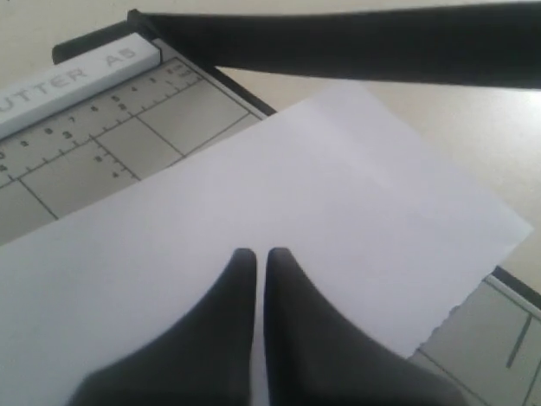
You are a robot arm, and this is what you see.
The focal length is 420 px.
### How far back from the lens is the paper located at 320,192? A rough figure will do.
The estimated depth of the paper located at 320,192 from the camera is 18 cm.

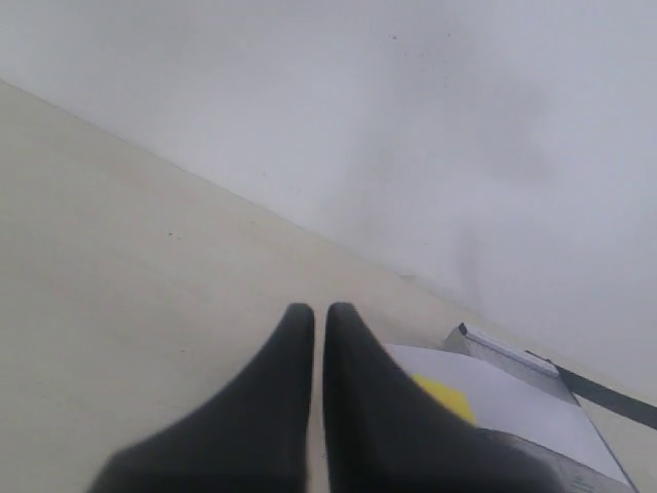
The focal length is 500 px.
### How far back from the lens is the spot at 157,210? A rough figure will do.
The estimated depth of the spot at 157,210 from the camera is 56 cm.

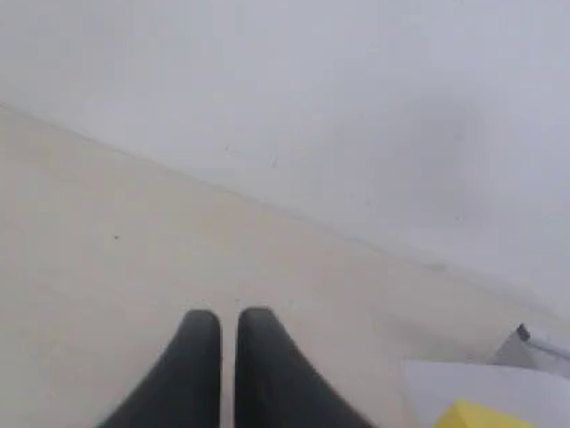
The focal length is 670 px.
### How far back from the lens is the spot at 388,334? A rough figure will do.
The estimated depth of the spot at 388,334 from the camera is 60 cm.

